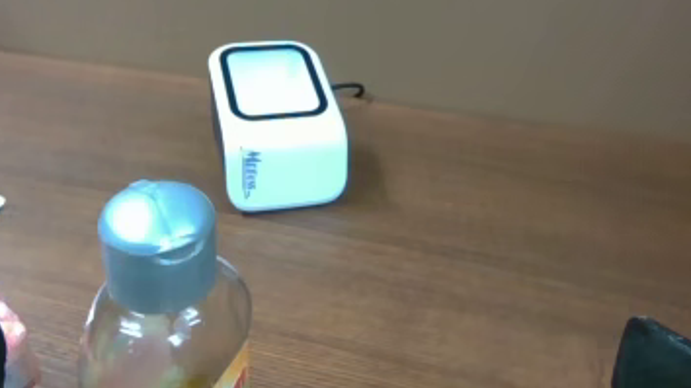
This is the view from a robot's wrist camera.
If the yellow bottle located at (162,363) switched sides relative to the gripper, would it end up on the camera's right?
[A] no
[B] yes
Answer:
B
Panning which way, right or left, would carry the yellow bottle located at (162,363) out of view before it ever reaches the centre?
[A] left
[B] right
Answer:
B
